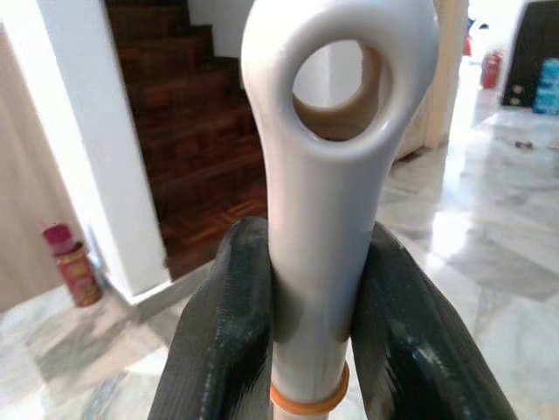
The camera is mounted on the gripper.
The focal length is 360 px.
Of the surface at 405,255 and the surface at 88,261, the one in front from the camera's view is the surface at 405,255.
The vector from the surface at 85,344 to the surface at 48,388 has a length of 15.1 cm.
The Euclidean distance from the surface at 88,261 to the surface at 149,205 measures 38.8 cm.
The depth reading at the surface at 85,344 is 110.1 cm.
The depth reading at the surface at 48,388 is 97.0 cm.
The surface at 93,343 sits 109.9 cm from the camera.
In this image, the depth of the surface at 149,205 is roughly 104.6 cm.
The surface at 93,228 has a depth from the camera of 115.8 cm.
